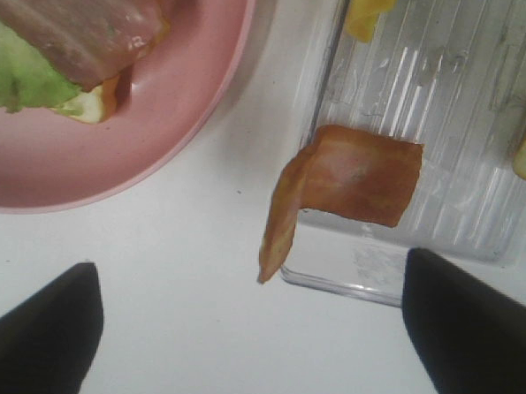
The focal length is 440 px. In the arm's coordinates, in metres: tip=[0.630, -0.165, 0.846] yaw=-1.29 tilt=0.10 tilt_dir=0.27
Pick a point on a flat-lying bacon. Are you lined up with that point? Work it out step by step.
Flat-lying bacon: at (92, 24)
Going straight down, the gripper lands at: (240, 182)
Offset right in the image: about -0.056 m
Offset up in the image: about 0.071 m
Image right, in the arm's axes = (cos(yaw), sin(yaw)) = (cos(-1.29), sin(-1.29)) = (0.277, -0.961)
Image up, in the arm's axes = (-sin(yaw), cos(yaw)) = (0.961, 0.277)
Move = offset right * image right + offset up * image up = -0.056 * (0.277, -0.961) + 0.071 * (0.961, 0.277) = (0.053, 0.073) m
Goal = tip + move = (0.630, -0.165) + (0.053, 0.073) = (0.683, -0.092) m
Distance to move = sqrt(0.053^2 + 0.073^2) = 0.090 m
Lined up (within 0.02 m)? 0.090 >= 0.02, so no
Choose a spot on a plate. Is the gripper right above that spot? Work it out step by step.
Plate: at (31, 161)
Going straight down, the gripper lands at: (240, 182)
Offset right in the image: about -0.098 m
Offset up in the image: about 0.012 m
Image right, in the arm's axes = (cos(yaw), sin(yaw)) = (cos(-1.29), sin(-1.29)) = (0.277, -0.961)
Image up, in the arm's axes = (-sin(yaw), cos(yaw)) = (0.961, 0.277)
Move = offset right * image right + offset up * image up = -0.098 * (0.277, -0.961) + 0.012 * (0.961, 0.277) = (-0.016, 0.098) m
Goal = tip + move = (0.630, -0.165) + (-0.016, 0.098) = (0.614, -0.067) m
Distance to move = sqrt((-0.016)^2 + 0.098^2) = 0.099 m
Lined up (within 0.02 m)? 0.099 >= 0.02, so no
